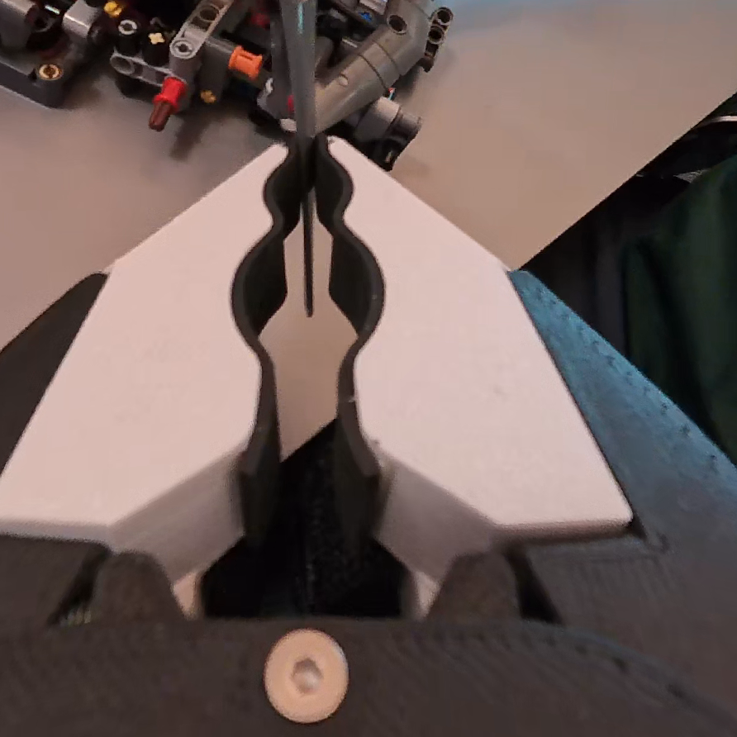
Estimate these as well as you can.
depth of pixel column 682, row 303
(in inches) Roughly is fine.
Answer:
11 in
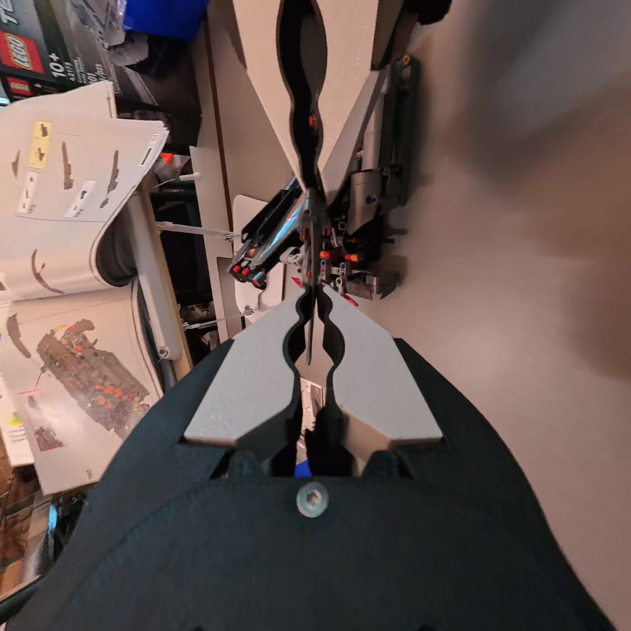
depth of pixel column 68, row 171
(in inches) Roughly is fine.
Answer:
13 in
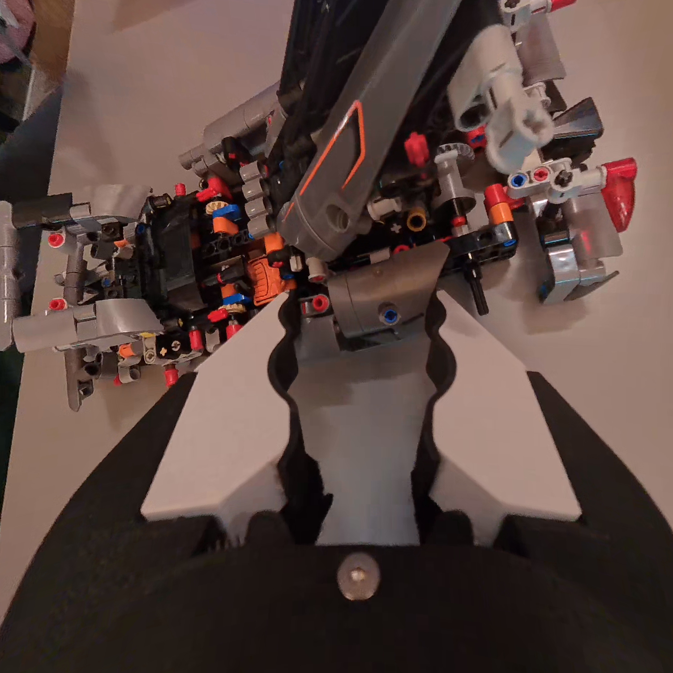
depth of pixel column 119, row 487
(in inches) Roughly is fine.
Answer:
3 in
